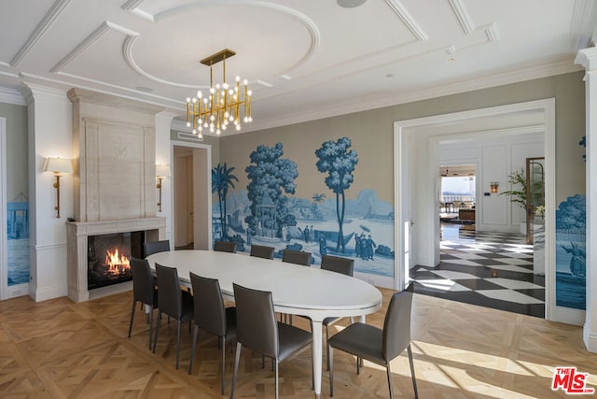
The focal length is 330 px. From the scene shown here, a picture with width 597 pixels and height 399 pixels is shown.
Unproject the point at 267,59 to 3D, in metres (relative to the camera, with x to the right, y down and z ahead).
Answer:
(-0.35, -1.57, 3.66)

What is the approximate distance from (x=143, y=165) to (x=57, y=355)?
121 inches

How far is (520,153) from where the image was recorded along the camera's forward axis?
10.6 metres

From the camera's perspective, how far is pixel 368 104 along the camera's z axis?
512 centimetres

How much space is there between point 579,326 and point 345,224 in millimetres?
3164

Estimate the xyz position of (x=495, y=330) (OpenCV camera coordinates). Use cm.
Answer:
(214, 142, 354)

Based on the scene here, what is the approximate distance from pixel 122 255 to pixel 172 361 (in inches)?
117

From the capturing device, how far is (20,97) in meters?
4.66

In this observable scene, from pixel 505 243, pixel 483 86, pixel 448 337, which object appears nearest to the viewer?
pixel 448 337

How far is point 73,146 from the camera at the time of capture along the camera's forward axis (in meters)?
4.79

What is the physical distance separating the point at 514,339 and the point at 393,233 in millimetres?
2039

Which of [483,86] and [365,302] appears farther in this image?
[483,86]

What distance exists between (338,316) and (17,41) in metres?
3.92

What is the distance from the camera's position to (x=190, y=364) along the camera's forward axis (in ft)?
9.00

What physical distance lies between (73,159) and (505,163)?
1191 cm

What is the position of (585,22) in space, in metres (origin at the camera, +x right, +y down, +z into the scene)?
(2.49, -1.53, 2.83)

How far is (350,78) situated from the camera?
4.19 metres

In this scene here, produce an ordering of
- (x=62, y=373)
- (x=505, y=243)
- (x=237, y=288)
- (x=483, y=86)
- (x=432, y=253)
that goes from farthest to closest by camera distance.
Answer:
1. (x=505, y=243)
2. (x=432, y=253)
3. (x=483, y=86)
4. (x=62, y=373)
5. (x=237, y=288)

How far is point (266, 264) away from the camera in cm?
350

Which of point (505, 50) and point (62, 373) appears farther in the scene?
point (505, 50)

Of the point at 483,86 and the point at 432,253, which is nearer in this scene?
the point at 483,86

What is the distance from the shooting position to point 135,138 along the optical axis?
17.3 feet

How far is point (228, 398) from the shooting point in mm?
2430
